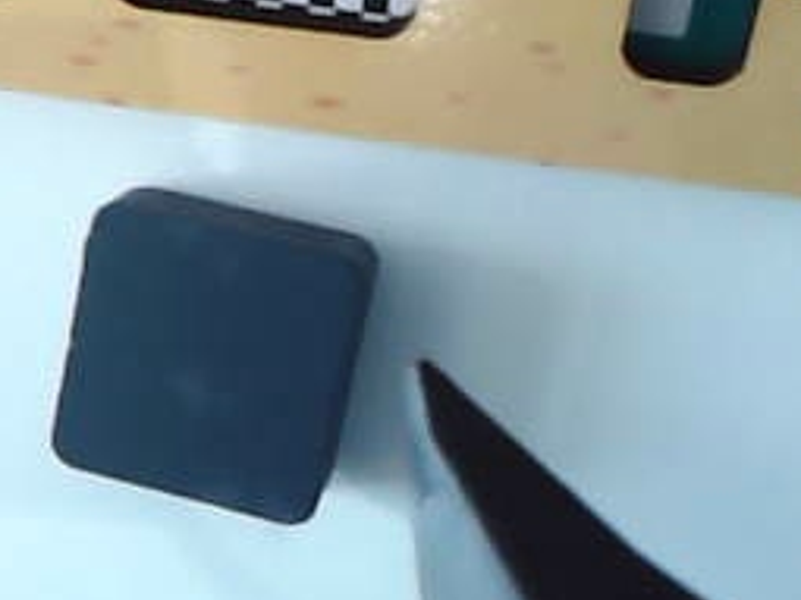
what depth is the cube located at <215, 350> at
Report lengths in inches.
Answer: 6.2 in
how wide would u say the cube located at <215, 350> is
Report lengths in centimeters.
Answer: 3.2 cm
